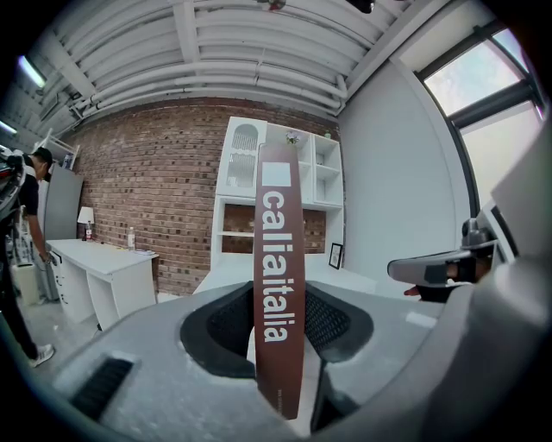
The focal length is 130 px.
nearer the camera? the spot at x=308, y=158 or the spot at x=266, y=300 The spot at x=266, y=300 is closest.
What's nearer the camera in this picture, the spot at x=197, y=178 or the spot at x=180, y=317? Closer: the spot at x=180, y=317
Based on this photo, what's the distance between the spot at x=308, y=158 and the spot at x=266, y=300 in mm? Close to 1149 millimeters.
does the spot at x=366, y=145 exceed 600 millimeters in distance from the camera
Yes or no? yes
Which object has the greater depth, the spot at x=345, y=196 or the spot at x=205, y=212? My answer is the spot at x=345, y=196.
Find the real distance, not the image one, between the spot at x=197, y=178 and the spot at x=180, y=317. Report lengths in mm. 1290 millimeters
